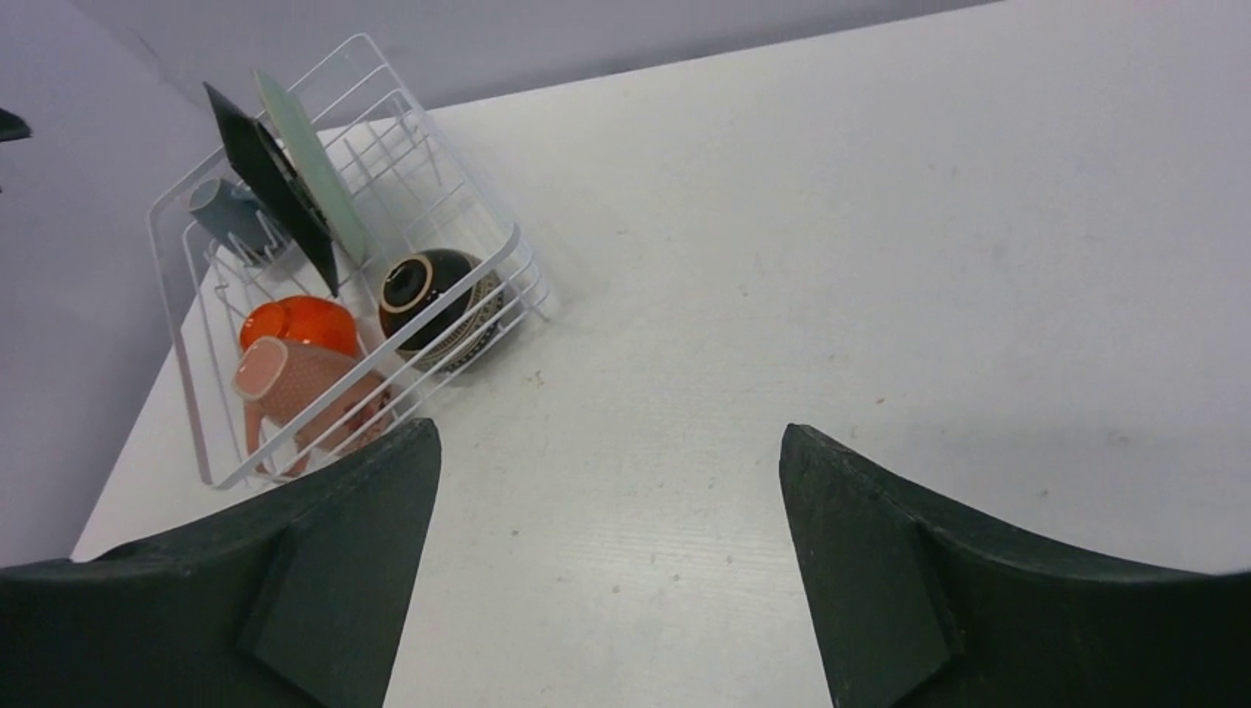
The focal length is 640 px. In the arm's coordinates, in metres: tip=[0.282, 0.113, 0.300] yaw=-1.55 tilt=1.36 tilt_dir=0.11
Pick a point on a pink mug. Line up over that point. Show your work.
Pink mug: pixel (288, 372)
Going straight down, the gripper lands at: (799, 585)
Gap right in the picture ≈ -0.335 m
Gap up in the picture ≈ 0.150 m
Picture right, in the arm's axes = (cos(yaw), sin(yaw)) = (cos(-1.55), sin(-1.55)) = (0.021, -1.000)
Picture up, in the arm's axes = (-sin(yaw), cos(yaw)) = (1.000, 0.021)
Move = gap right * picture right + gap up * picture up = -0.335 * (0.021, -1.000) + 0.150 * (1.000, 0.021) = (0.143, 0.338) m
New position = tip + move = (0.282, 0.113) + (0.143, 0.338) = (0.425, 0.451) m
Distance to move = sqrt(0.143^2 + 0.338^2) = 0.367 m
Lined up already (within 0.02 m)? 0.367 >= 0.02, so no
